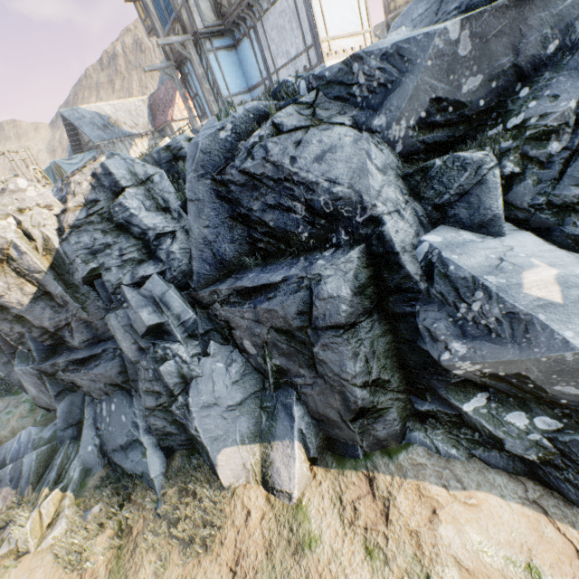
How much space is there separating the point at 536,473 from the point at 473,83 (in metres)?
7.94

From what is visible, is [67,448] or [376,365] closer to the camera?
[376,365]

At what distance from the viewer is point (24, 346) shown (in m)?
9.45

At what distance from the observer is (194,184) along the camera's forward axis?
23.9ft

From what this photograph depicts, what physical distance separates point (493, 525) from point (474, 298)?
4.35 metres

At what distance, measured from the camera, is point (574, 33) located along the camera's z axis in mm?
5305

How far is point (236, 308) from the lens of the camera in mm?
6891

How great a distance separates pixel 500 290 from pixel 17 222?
1095 cm

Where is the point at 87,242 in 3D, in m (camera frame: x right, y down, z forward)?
(-5.15, -1.21, 7.38)

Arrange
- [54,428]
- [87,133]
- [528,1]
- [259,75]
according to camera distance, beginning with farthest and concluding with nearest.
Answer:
[87,133]
[259,75]
[54,428]
[528,1]

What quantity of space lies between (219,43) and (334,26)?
17.9 feet

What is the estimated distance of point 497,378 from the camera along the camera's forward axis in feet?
18.5

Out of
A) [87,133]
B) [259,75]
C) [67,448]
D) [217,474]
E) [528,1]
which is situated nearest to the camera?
[528,1]

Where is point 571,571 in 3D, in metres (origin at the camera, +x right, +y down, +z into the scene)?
(4.67, 4.67, 4.80)

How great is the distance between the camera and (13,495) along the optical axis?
27.8ft

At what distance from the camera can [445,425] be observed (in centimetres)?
666

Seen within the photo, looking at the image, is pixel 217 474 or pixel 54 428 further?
pixel 54 428

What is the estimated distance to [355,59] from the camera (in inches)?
227

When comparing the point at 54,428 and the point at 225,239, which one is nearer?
the point at 225,239

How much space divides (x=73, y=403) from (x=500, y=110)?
14.0 meters

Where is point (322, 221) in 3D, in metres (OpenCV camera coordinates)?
(0.71, -1.46, 6.18)

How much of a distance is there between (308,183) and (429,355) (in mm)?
4453

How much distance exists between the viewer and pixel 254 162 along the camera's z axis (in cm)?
644
